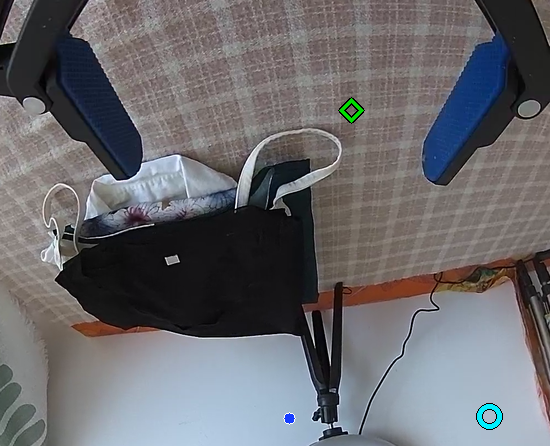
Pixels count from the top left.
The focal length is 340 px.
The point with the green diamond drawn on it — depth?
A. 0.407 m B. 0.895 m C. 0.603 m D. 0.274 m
D
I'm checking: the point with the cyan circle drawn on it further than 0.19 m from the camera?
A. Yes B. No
A
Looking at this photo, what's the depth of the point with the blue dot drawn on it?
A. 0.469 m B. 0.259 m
A
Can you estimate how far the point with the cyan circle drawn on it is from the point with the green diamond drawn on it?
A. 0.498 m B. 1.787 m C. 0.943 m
A
